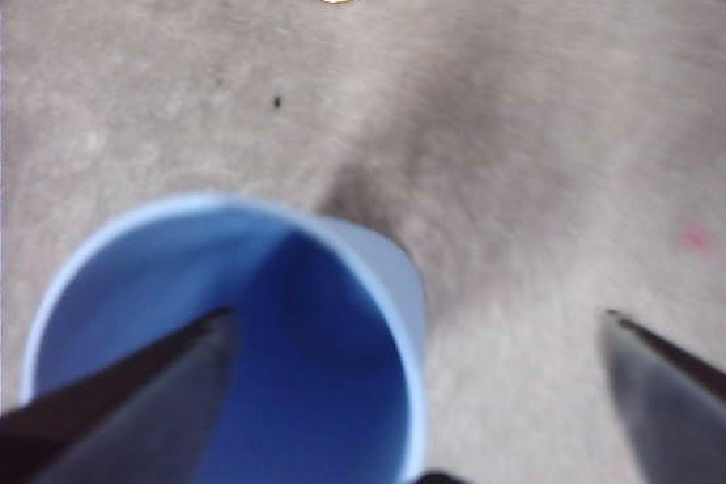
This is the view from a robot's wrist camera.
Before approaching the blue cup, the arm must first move 33 mm to the left and 57 mm down.
